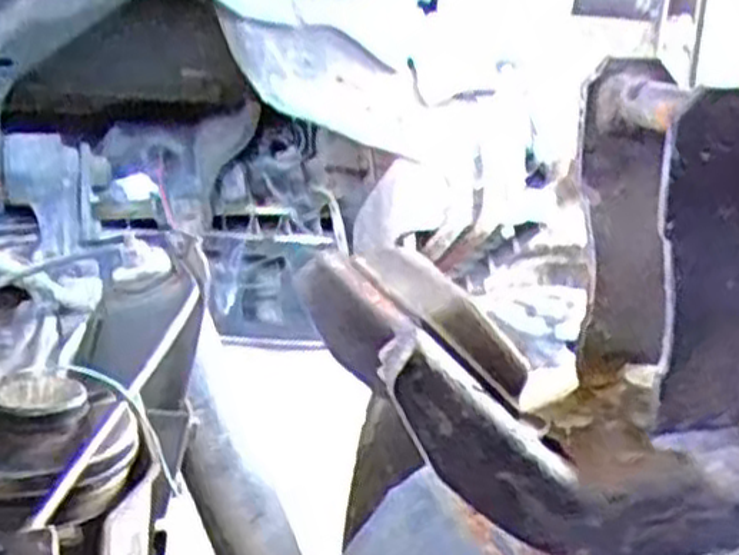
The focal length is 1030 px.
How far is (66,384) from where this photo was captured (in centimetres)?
53.5

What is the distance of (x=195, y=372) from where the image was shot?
27.34 inches

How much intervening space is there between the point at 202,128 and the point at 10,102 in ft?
0.864

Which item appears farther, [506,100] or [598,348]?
[506,100]

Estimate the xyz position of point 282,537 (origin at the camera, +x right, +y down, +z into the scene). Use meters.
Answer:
(-0.067, 0.199, 0.789)

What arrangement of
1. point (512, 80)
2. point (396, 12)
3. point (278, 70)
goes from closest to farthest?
1. point (278, 70)
2. point (396, 12)
3. point (512, 80)

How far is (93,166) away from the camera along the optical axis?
127.8 cm

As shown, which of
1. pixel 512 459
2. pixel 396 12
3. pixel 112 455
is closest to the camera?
pixel 512 459

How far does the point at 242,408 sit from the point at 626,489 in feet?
4.216

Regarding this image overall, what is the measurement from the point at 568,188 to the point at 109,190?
57.3cm

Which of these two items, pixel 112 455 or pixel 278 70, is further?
pixel 278 70

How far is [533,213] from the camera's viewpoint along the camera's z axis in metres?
1.186

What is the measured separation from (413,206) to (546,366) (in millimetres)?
475

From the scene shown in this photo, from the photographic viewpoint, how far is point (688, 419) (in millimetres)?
307

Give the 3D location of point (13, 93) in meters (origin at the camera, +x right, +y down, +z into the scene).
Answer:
(-0.362, -0.187, 1.060)

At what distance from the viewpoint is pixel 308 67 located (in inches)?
40.22

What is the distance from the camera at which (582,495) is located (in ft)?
0.930

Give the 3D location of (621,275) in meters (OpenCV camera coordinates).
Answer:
(0.084, -0.001, 0.339)

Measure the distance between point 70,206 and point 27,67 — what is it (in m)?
0.267

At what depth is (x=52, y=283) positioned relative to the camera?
3.148 feet

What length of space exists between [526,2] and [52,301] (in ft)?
2.491

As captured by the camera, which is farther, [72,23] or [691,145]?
[72,23]

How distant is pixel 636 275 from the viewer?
33.7 centimetres
